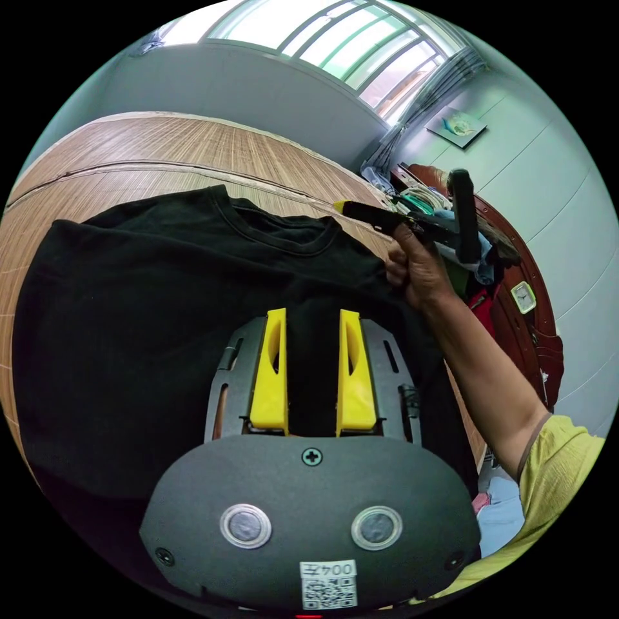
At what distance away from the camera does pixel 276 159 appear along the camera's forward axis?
47.1cm

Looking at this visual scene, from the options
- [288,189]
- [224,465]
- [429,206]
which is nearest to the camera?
[224,465]

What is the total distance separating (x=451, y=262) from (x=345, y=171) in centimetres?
94.5

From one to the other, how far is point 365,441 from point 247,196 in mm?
365

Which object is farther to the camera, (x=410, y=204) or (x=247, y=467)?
(x=410, y=204)

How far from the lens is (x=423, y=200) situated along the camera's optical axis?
806 mm

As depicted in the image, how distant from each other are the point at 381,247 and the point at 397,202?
73.7 centimetres

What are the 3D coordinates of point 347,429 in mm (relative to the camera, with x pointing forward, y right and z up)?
(62, 14, -44)

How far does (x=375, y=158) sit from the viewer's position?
1.428 metres

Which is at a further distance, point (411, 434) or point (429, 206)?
point (429, 206)

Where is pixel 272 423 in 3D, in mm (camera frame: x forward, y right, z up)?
(61, -15, -41)

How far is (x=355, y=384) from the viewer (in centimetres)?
7.6

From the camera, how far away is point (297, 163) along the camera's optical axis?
0.558 meters

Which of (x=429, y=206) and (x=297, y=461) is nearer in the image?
(x=297, y=461)

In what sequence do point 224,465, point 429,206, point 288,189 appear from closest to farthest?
1. point 224,465
2. point 288,189
3. point 429,206

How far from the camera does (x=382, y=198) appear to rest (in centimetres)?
109.0

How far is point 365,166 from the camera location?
148.3 centimetres

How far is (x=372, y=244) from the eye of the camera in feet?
1.529

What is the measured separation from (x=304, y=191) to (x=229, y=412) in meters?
0.509

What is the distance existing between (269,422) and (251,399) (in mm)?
13

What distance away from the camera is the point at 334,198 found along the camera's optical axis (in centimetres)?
50.8

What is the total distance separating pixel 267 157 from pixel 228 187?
0.327 meters

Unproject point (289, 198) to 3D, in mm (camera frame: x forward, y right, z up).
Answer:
(353, -47, 258)
